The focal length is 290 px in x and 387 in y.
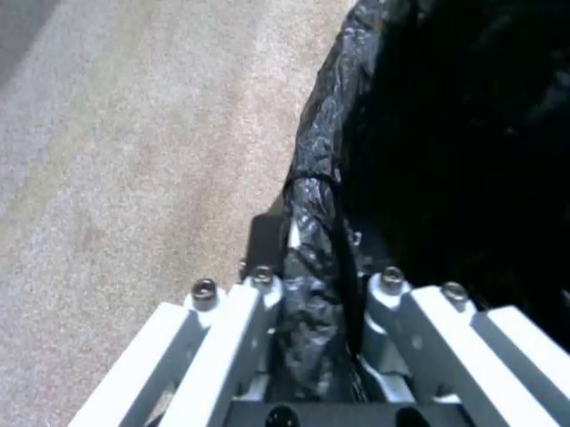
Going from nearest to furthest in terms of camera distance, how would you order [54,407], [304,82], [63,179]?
[54,407] → [63,179] → [304,82]

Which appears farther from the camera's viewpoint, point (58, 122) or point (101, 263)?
point (58, 122)

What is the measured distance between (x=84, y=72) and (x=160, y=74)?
0.328 feet

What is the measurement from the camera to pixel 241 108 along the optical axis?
0.392 metres

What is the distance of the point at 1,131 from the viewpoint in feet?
1.137

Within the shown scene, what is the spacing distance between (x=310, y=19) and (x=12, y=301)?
462mm

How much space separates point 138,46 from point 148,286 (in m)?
0.261

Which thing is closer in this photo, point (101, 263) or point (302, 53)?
point (101, 263)

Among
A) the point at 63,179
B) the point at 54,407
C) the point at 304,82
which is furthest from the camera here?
the point at 304,82

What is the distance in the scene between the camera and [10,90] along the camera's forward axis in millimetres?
365

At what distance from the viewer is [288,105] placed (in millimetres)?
401

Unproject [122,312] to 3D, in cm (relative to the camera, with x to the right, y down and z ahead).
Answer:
(-17.6, 8.1, 31.0)

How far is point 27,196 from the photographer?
1.088 ft

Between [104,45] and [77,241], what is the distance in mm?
218

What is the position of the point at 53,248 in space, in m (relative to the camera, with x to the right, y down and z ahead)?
(-0.260, 0.029, 0.321)

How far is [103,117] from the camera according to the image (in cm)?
37.1

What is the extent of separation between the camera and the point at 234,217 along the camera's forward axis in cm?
35.1

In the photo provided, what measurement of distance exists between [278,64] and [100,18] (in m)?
0.266

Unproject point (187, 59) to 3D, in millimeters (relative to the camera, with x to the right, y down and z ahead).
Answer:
(-138, -163, 407)

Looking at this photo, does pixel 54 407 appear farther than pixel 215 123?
No

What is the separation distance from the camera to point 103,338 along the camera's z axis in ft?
0.986

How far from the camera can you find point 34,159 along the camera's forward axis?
0.344 meters

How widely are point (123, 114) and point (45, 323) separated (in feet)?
0.666
